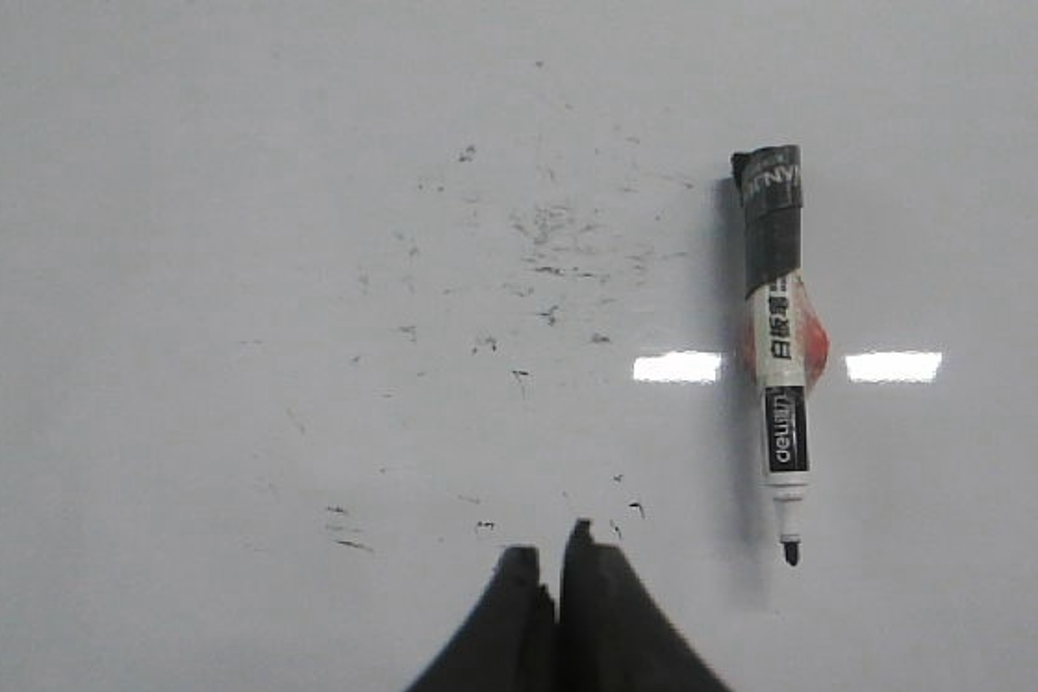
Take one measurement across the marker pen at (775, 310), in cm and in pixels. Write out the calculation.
Real size: about 13.9 cm
Edge pixels: (765, 148), (791, 565)
Size in pixels = sqrt((791 - 765)^2 + (565 - 148)^2) = 418 px
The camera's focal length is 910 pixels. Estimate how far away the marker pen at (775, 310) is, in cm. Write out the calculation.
Distance = focal length * real size / size in pixels = 910 * 13.9 / 418 = 30.3 cm
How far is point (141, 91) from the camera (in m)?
0.334
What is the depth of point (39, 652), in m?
0.325
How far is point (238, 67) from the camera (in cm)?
33.4
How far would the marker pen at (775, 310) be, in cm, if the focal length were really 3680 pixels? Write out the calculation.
Distance = focal length * real size / size in pixels = 3680 * 13.9 / 418 = 122.4 cm
